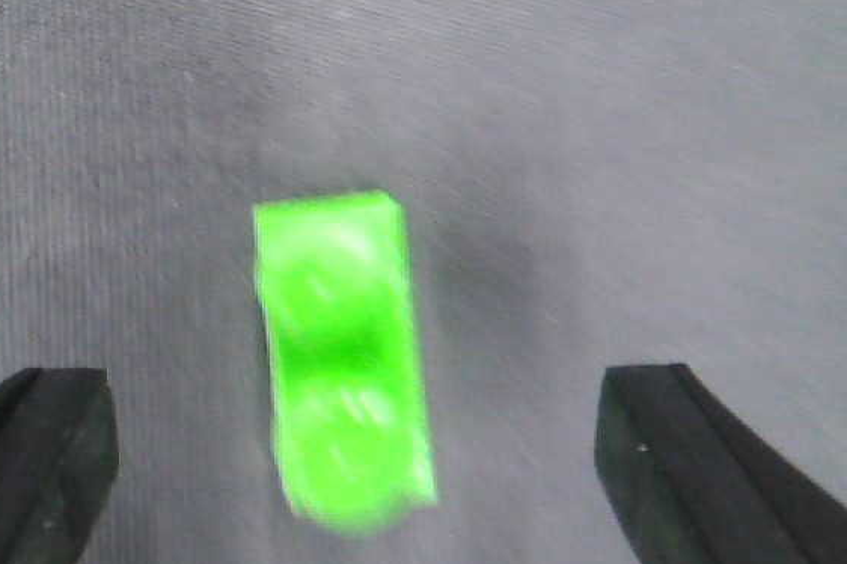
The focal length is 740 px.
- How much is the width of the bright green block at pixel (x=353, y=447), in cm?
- Roughly 3.2 centimeters
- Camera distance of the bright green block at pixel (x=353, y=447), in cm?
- Roughly 16.3 centimeters
